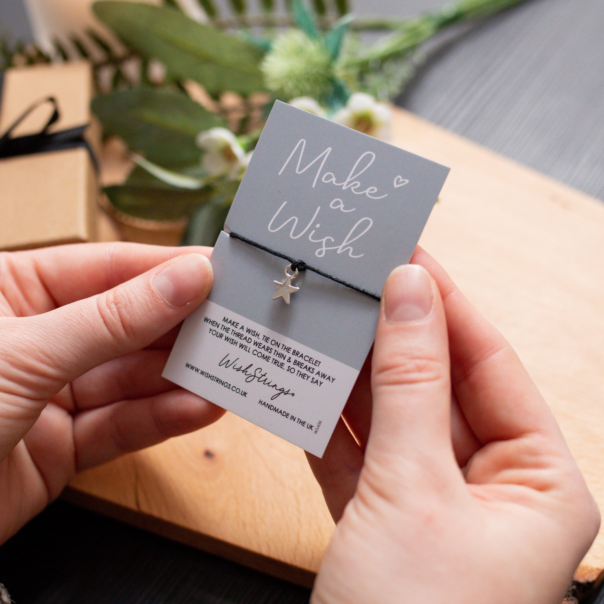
Q1. Looking at this photo, what's the depth of the gray wish card located at 332,237?
A1. 21.7 centimeters

Q2. Looking at this photo, what's the depth of the green eucalyptus leaf located at 156,122?
A2. 31.9 centimeters

Q3. Looking at this photo, what's the depth of the spot at pixel 485,118?
A3. 38.1 centimeters

Q4. Looking at this photo, what's the depth of the silver star charm?
A4. 21.7 centimeters

Q5. Looking at this photo, what's the depth of the spot at pixel 544,362?
A5. 29.8 centimeters

Q6. Looking at this photo, what's the depth of the spot at pixel 113,323?
A6. 21.9 centimeters

Q7. depth from camera for the spot at pixel 420,180
A7. 21.0 centimeters

